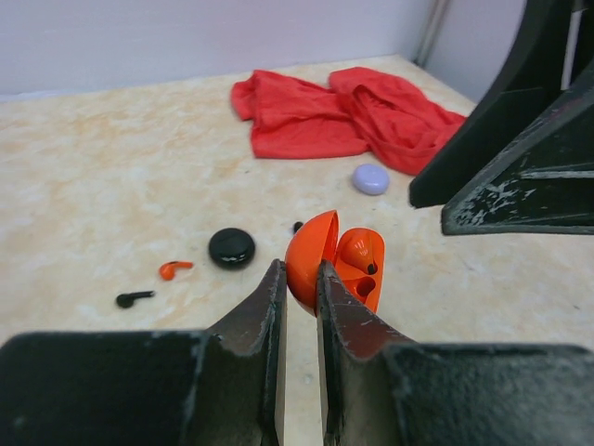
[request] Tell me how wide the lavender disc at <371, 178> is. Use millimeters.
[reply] Around 50 mm across.
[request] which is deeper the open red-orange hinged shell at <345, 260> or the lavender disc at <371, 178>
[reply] The lavender disc is more distant.
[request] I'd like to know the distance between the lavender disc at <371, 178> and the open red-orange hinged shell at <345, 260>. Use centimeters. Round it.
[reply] Somewhere around 34 cm.
